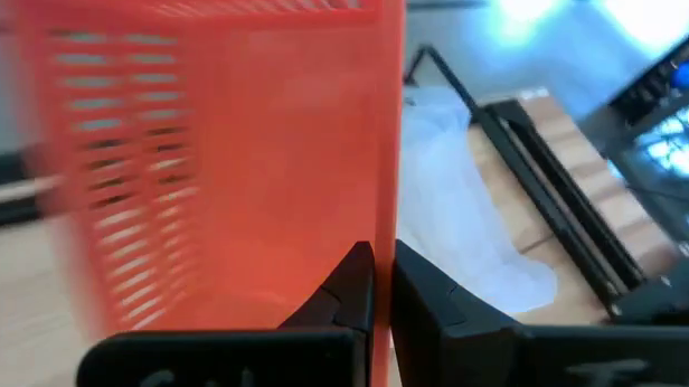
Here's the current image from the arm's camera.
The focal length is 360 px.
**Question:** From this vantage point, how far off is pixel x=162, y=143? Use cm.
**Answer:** It's about 17.5 cm away.

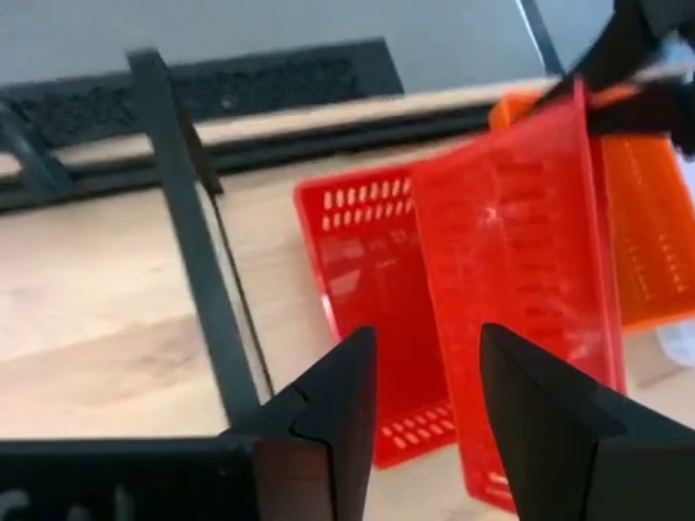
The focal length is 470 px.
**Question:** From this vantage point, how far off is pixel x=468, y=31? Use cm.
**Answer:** It's about 152.6 cm away.

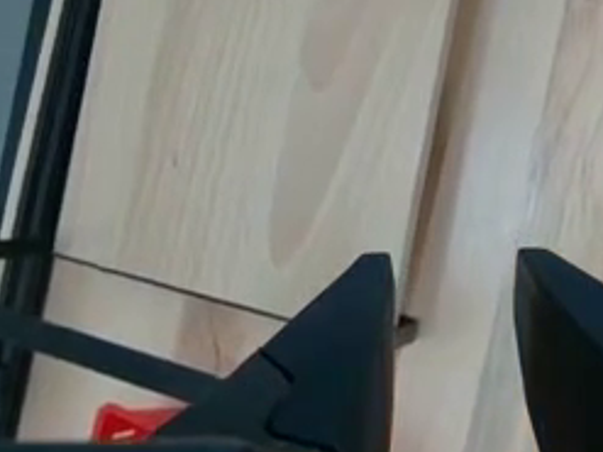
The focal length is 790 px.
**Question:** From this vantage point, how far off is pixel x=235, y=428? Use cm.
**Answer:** It's about 6.3 cm away.

